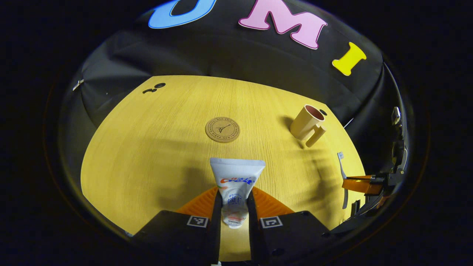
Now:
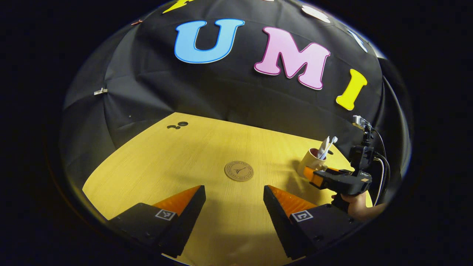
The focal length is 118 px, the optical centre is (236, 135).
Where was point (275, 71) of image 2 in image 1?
[264, 26]
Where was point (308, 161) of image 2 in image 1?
[303, 120]
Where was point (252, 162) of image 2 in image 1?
[238, 118]
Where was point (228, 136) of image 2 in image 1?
[210, 92]
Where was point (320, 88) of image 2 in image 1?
[315, 48]
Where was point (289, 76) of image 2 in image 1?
[280, 32]
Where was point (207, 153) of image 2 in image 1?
[186, 112]
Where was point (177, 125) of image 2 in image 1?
[153, 88]
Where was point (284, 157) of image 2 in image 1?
[275, 113]
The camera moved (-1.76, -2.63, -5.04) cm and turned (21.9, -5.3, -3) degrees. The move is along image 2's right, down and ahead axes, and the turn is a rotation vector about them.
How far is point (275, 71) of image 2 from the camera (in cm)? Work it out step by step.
Same point in image 1: (264, 26)
Lens distortion: too large to triangulate
Depth ~ 42.8 cm
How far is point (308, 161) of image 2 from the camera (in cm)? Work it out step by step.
Same point in image 1: (303, 120)
Lens distortion: too large to triangulate
Depth ~ 32.8 cm
